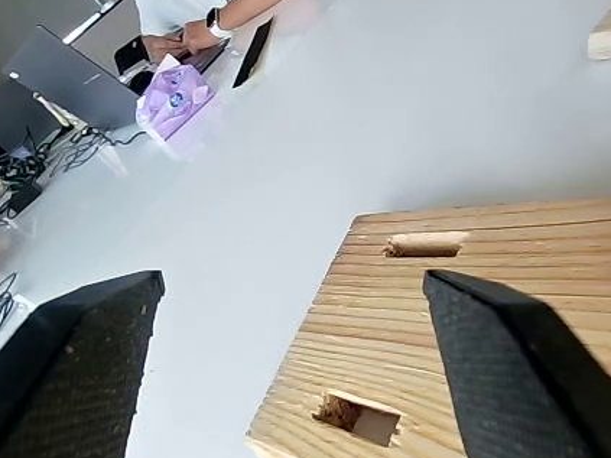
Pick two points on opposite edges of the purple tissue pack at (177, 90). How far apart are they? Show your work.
Real span ≈ 12.5 cm
Endpoints: (141, 127), (197, 70)
Apparent span = √((197 - 141)² + (127 - 70)²) = 80 px
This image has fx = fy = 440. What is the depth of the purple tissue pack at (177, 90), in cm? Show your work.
Distance from the camera = focal length · real span / apparent span = 440 · 12.5 / 80 = 68.8 cm
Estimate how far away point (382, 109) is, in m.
0.369
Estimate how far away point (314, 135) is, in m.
0.410
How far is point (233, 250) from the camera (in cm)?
35.4
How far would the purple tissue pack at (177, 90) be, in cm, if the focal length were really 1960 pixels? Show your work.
Distance from the camera = focal length · real span / apparent span = 1960 · 12.5 / 80 = 306.2 cm
